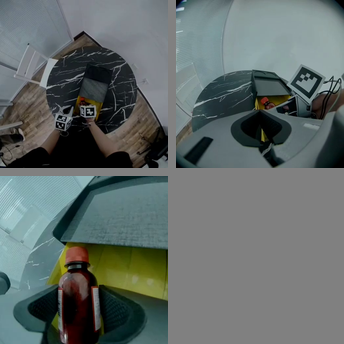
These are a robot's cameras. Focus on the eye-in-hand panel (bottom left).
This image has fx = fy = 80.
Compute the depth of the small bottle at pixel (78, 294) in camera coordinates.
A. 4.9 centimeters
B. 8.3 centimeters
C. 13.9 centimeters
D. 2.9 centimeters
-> B
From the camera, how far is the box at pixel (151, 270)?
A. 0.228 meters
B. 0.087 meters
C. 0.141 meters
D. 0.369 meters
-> B
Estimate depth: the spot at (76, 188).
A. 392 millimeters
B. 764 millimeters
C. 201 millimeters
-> B
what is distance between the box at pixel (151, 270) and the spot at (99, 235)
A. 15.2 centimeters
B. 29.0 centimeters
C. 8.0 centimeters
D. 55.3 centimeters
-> C
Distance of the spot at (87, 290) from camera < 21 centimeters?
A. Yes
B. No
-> A
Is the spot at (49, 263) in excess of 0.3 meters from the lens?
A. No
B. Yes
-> A
